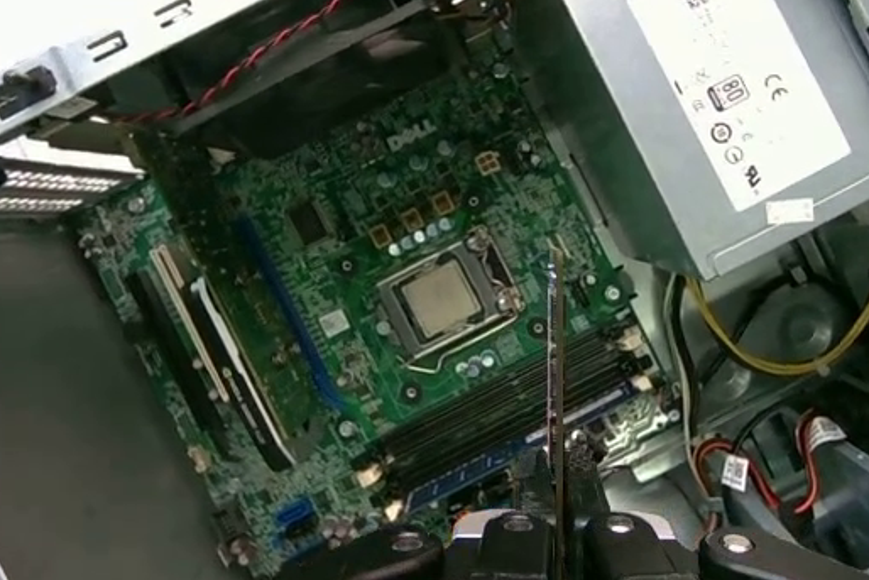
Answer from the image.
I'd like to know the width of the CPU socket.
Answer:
Something like 2.6 inches.
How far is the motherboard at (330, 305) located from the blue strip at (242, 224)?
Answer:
Estimated: 2.4 inches.
